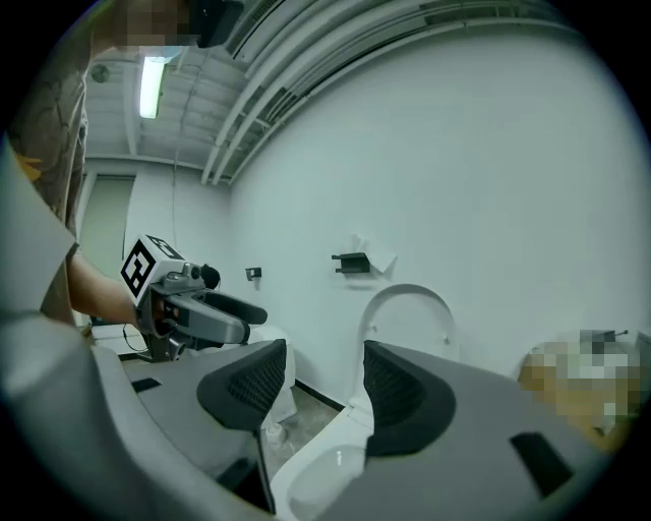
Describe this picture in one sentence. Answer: A fisheye view between two gripper jaws shows a white toilet with its seat raised against a pale wall, while a person on the left holds another gripper with a black-and-white marker cube on it.
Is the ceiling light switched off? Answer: No, it's on.
Let me know the depth of the seat located at [409, 311]. Measure in mm. No need to be exact. Answer: 483 millimetres
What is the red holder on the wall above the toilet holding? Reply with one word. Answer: Paper, though the holder is black.
